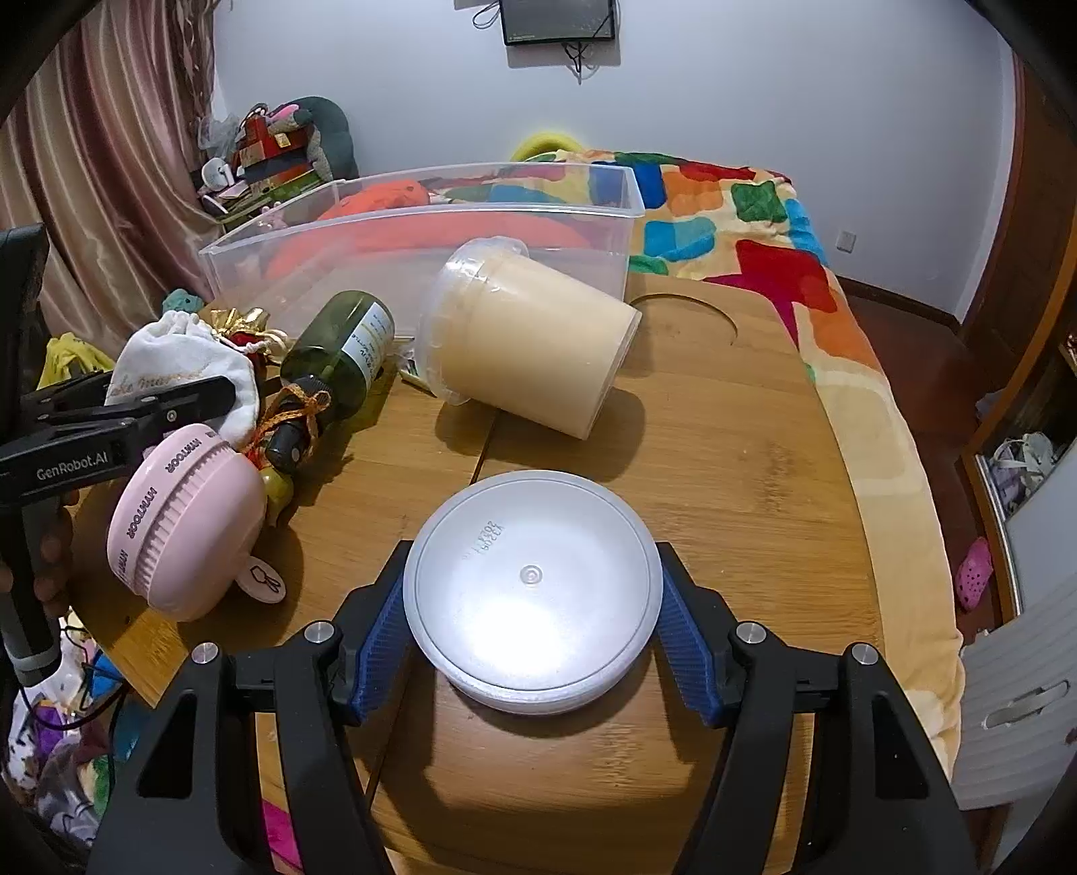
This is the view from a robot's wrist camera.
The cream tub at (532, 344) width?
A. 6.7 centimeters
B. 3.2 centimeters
A.
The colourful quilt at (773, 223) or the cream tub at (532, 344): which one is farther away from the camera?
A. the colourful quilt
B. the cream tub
A.
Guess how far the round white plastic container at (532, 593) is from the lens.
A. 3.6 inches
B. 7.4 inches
A.
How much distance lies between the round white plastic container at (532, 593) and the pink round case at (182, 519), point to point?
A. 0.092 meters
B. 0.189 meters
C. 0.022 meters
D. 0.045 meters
A.
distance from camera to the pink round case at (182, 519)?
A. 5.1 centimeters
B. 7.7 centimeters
B.
